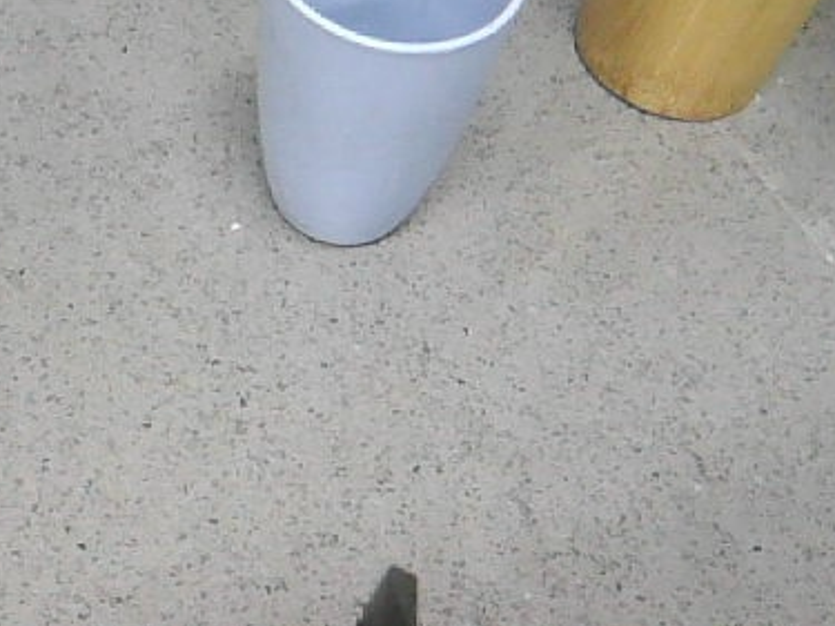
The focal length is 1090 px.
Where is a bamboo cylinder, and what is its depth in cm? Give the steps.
Pixel: (682, 50)
Edge pixels: (580, 51), (782, 51)
Span in pixels = 782 - 580 = 202 px
Real span ≈ 7.6 cm
Distance from the camera = focal length · real span / span in pixels = 1090 · 7.6 / 202 = 41.0 cm
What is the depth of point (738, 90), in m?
0.434
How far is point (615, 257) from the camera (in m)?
0.412
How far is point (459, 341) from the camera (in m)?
0.388
